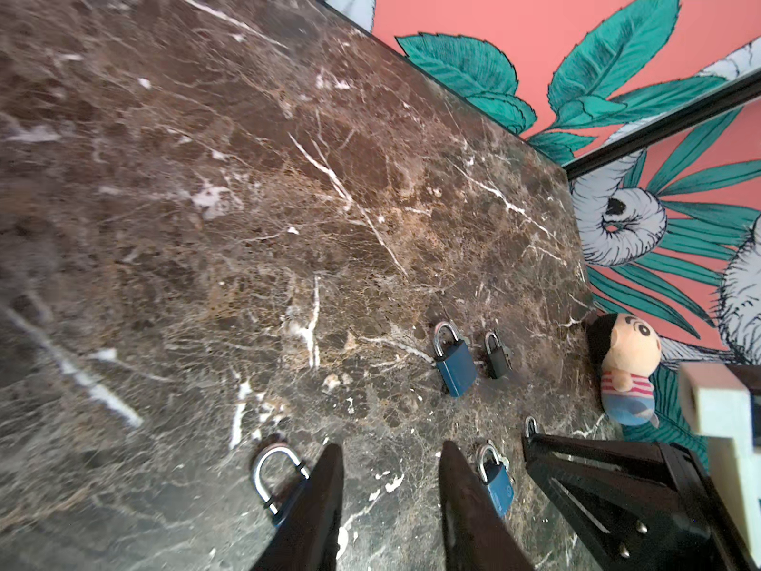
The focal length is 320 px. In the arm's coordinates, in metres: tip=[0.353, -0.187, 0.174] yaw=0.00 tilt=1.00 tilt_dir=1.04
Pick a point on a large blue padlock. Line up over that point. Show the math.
Large blue padlock: pixel (277, 448)
Spot straight below the gripper: (232, 427)
Gap right in the image ≈ 0.030 m
Gap up in the image ≈ -0.013 m
Image right, in the arm's axes = (cos(yaw), sin(yaw)) = (cos(0.00), sin(0.00)) = (1.000, 0.000)
Image up, in the arm's axes = (-sin(yaw), cos(yaw)) = (0.000, 1.000)
Move = gap right × image right + gap up × image up = 0.030 × (1.000, 0.000) + (-0.013) × (0.000, 1.000) = (0.030, -0.013) m
Target = tip + move = (0.353, -0.187) + (0.030, -0.013) = (0.383, -0.200) m
Distance to move = √(0.030² + (-0.013)²) = 0.033 m
Lined up already (within 0.02 m)? 0.033 ≥ 0.02, so no
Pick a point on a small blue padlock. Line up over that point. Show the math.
Small blue padlock: pixel (454, 361)
Spot straight below the gripper: (232, 427)
Gap right in the image ≈ 0.207 m
Gap up in the image ≈ 0.051 m
Image right, in the arm's axes = (cos(yaw), sin(yaw)) = (cos(0.00), sin(0.00)) = (1.000, 0.000)
Image up, in the arm's axes = (-sin(yaw), cos(yaw)) = (0.000, 1.000)
Move = gap right × image right + gap up × image up = 0.207 × (1.000, 0.000) + 0.051 × (0.000, 1.000) = (0.207, 0.051) m
Target = tip + move = (0.353, -0.187) + (0.207, 0.051) = (0.560, -0.136) m
Distance to move = √(0.207² + 0.051²) = 0.213 m
Lined up already (within 0.02 m)? 0.213 ≥ 0.02, so no
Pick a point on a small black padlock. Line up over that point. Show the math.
Small black padlock: pixel (499, 365)
Spot straight below the gripper: (232, 427)
Gap right in the image ≈ 0.293 m
Gap up in the image ≈ 0.052 m
Image right, in the arm's axes = (cos(yaw), sin(yaw)) = (cos(0.00), sin(0.00)) = (1.000, 0.000)
Image up, in the arm's axes = (-sin(yaw), cos(yaw)) = (0.000, 1.000)
Move = gap right × image right + gap up × image up = 0.293 × (1.000, 0.000) + 0.052 × (0.000, 1.000) = (0.293, 0.052) m
Target = tip + move = (0.353, -0.187) + (0.293, 0.052) = (0.646, -0.135) m
Distance to move = √(0.293² + 0.052²) = 0.298 m
Lined up already (within 0.02 m)? 0.298 ≥ 0.02, so no
